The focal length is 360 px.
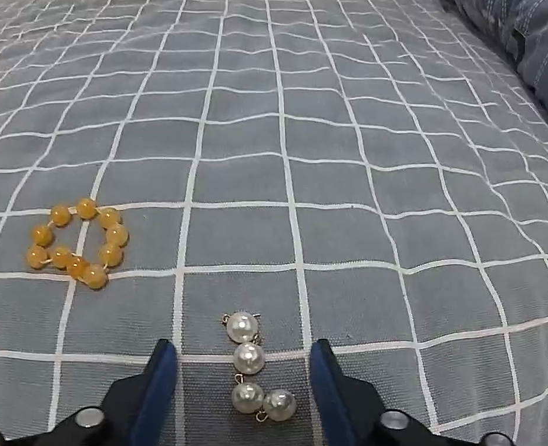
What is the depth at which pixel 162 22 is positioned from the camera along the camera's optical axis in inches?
12.72

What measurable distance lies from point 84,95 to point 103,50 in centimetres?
8.2

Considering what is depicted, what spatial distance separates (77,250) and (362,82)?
0.241 meters

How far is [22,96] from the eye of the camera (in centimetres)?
22.8

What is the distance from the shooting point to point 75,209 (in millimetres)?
159

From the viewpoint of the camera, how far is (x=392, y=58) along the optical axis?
0.318 meters

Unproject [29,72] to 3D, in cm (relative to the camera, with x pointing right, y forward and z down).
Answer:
(-21.5, 25.2, -14.3)

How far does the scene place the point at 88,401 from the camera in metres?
0.109

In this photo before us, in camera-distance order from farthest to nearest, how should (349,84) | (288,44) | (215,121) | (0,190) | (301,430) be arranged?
(288,44) > (349,84) > (215,121) > (0,190) > (301,430)

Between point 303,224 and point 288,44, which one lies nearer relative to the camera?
point 303,224

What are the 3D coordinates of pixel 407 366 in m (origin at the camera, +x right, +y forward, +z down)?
(0.055, 0.132, 0.056)

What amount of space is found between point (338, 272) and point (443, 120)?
178 millimetres

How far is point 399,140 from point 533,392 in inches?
6.74

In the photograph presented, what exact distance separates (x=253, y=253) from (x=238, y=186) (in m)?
0.042

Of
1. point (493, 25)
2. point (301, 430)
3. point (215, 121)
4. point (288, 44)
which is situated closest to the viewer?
point (301, 430)

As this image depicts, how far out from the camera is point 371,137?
225 millimetres

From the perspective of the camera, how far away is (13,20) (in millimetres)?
343

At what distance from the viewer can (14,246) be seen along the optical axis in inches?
5.59

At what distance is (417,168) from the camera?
21.1 cm

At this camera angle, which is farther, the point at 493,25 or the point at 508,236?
the point at 493,25

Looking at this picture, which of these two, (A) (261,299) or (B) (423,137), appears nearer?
(A) (261,299)

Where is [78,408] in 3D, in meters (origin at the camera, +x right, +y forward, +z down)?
(-0.072, 0.106, 0.067)

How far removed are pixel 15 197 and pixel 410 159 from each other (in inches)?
9.22
